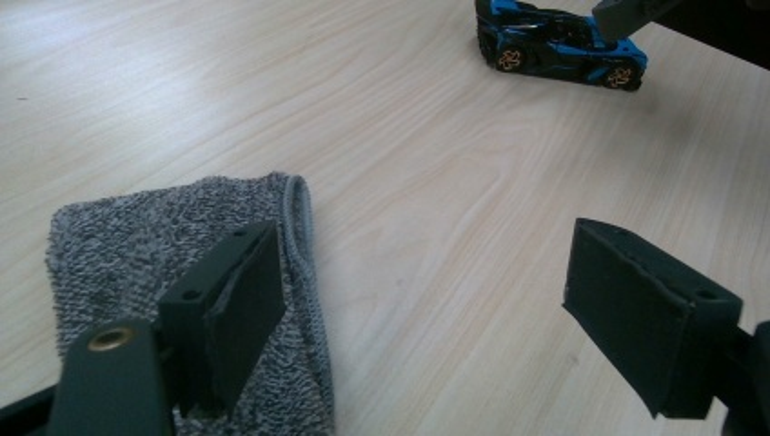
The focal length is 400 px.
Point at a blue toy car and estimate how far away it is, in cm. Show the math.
Pixel: (560, 46)
Endpoints: (479, 31), (646, 57)
Span in pixels = sqrt((646 - 479)**2 + (57 - 31)**2) = 169 px
Actual span ~ 13.1 cm
Depth = focal length * actual span / span in pixels = 400 * 13.1 / 169 = 31.0 cm
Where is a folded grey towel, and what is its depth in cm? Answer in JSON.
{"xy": [182, 237], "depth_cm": 14.9}
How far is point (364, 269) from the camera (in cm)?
19.3
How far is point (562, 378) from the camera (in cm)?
17.4
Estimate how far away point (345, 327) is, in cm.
17.5
